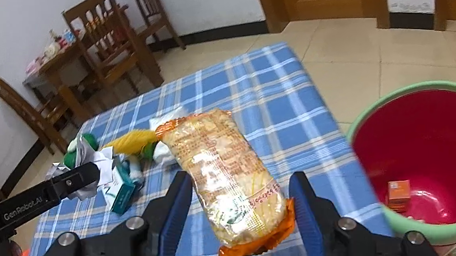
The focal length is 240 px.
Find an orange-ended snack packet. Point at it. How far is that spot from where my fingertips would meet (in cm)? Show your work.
Where the fingertips would meet: pixel (241, 182), depth ≈ 12.9 cm
Orange-ended snack packet: pixel (227, 173), depth ≈ 11.3 cm
Forward = object depth − fingertip depth = 11.3 − 12.9 = -1.6 cm
Right of the fingertips ≈ -0.7 cm
Down from the fingertips ≈ -0.9 cm
Straight-line distance = √(forward² + right² + down²) = √((-1.6)² + (-0.7)² + (-0.9)²) = 2.0 cm
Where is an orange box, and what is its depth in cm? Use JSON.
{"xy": [398, 191], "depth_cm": 37.4}
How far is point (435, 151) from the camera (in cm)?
33.1
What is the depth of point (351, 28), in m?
1.580
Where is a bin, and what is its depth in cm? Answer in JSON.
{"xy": [434, 153], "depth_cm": 33.4}
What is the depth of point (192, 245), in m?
0.224
